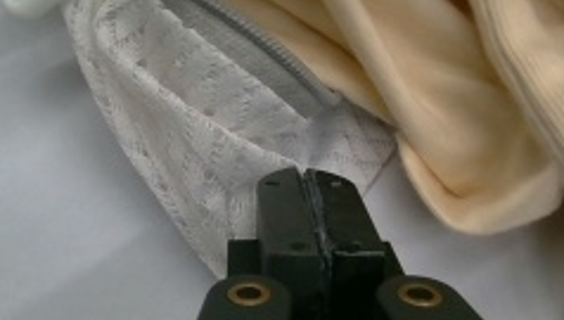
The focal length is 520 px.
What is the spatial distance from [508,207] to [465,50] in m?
0.050

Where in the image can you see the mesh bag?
[207, 136]

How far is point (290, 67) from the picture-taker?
12.1 centimetres

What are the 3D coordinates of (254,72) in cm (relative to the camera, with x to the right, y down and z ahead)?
(-0.7, -2.1, 12.4)

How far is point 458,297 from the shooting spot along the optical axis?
74mm

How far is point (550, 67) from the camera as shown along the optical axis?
145 mm

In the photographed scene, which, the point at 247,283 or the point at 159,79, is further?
the point at 159,79

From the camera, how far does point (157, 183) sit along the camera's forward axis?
4.82 inches

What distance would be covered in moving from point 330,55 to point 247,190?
0.056 m

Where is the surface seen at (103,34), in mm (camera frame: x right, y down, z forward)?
(-40, -28, 116)

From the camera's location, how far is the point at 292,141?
0.134 meters

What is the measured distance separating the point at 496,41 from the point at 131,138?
9.9 centimetres

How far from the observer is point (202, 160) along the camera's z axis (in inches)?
4.57

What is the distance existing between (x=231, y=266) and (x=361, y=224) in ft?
0.081

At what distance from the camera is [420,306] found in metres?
0.071

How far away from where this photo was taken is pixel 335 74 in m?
0.151

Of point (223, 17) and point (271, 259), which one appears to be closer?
point (271, 259)
